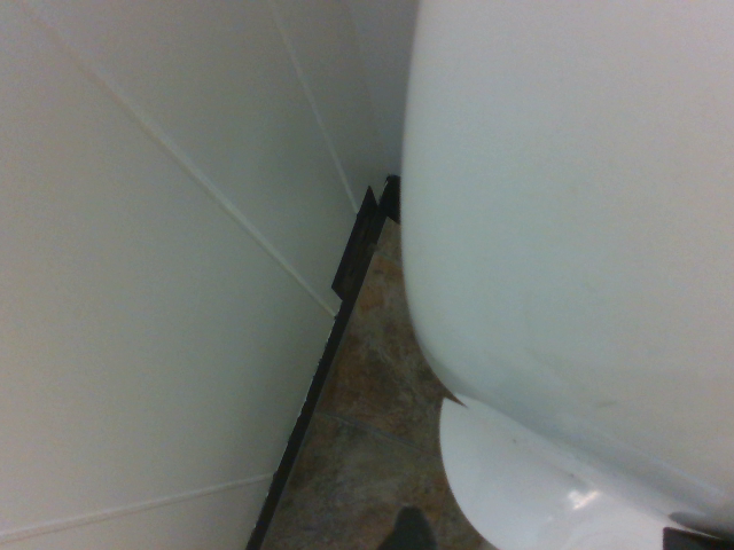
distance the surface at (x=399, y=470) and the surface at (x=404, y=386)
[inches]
3.9 in

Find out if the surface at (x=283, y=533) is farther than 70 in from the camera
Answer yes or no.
no

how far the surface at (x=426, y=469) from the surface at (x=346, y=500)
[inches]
4.0 in

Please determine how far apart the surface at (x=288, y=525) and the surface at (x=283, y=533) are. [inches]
0.4 in

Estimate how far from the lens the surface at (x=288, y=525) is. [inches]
32.6 in

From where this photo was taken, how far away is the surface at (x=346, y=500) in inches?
32.6 in

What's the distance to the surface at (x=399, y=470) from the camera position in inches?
32.7 in

